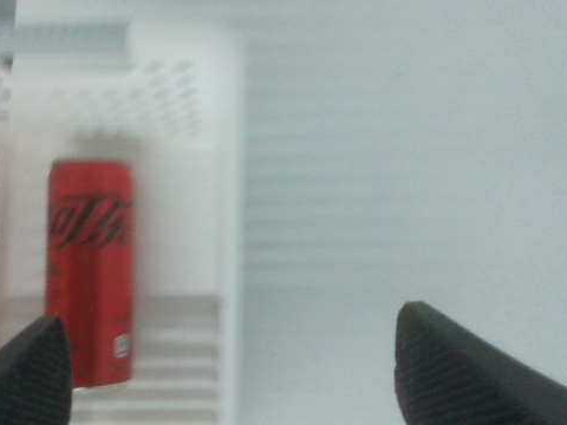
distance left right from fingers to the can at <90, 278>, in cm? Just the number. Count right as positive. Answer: -7.7
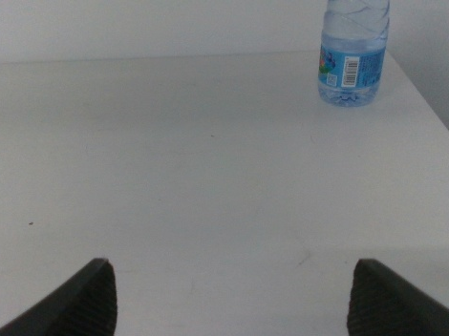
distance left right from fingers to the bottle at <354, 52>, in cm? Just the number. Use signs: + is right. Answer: 13.7
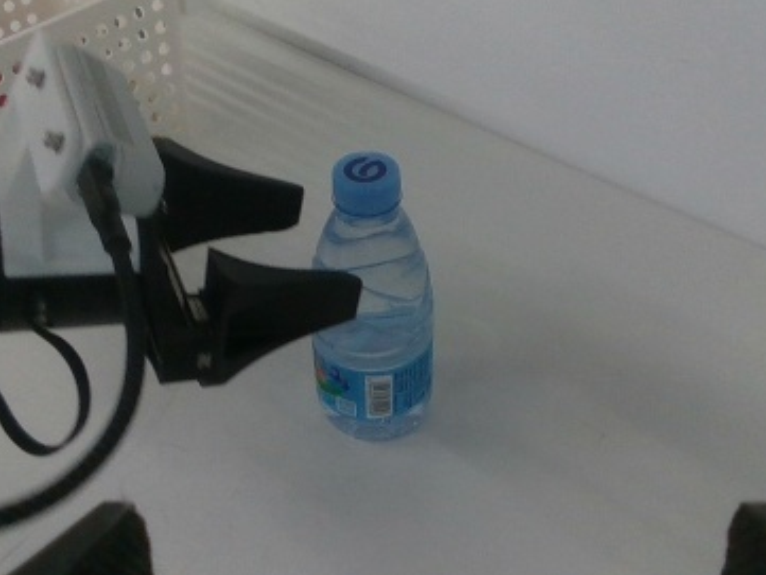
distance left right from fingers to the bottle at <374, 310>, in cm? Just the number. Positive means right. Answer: -1.5
